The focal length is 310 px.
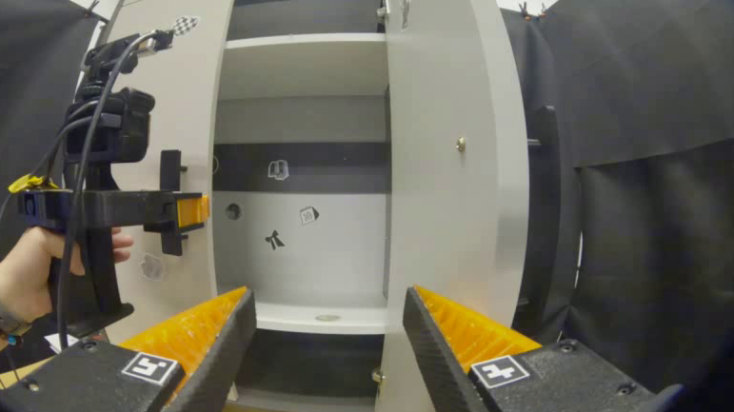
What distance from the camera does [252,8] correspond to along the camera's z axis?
16.58 inches

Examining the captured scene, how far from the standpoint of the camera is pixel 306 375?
0.536 m

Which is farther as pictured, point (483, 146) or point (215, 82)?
point (215, 82)

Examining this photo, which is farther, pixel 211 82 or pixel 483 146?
pixel 211 82

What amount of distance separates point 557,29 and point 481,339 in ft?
4.190

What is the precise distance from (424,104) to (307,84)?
0.381 metres

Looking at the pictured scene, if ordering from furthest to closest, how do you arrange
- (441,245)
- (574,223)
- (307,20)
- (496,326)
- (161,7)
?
(574,223), (307,20), (161,7), (441,245), (496,326)

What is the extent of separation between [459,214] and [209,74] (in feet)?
1.219

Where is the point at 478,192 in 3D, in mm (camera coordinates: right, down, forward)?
(49, -6, 128)

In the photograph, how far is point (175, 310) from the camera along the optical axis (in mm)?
356

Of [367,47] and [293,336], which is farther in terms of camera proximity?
[293,336]

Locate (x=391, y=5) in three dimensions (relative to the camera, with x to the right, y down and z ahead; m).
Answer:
(0.038, -0.264, 0.285)

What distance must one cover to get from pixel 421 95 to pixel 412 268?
0.516 ft

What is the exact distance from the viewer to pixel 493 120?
108 mm

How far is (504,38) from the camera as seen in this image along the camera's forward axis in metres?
0.103

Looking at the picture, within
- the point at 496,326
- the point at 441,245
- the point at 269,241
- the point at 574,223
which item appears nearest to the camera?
the point at 496,326

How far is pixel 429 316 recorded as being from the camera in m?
0.122

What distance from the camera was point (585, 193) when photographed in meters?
0.850

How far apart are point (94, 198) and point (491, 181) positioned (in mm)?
230

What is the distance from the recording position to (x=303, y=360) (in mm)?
537

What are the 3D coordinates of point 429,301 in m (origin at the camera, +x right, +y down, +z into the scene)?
(0.030, 0.051, 0.136)

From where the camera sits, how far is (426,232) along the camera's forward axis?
213 mm
